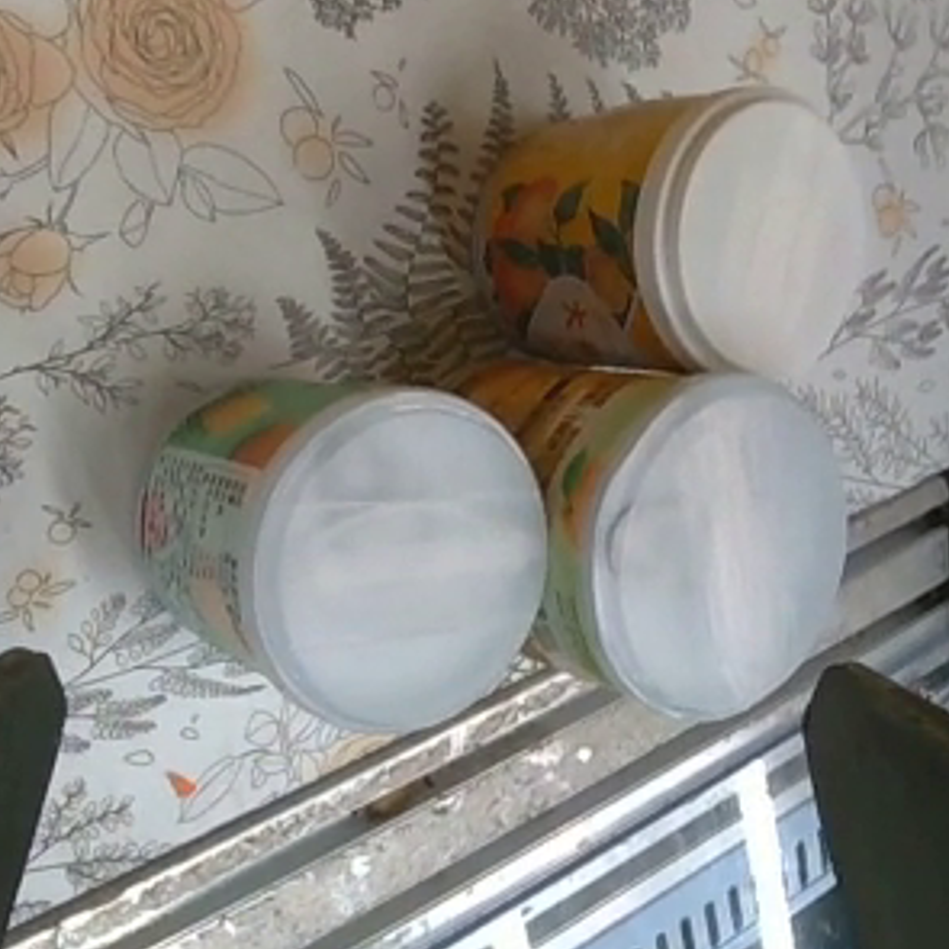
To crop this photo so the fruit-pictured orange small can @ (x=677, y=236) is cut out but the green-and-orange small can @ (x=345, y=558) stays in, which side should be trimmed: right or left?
right
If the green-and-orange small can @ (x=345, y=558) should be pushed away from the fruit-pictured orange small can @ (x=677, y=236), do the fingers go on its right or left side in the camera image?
right
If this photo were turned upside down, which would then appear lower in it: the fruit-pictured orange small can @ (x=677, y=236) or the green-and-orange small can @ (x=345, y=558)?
the fruit-pictured orange small can
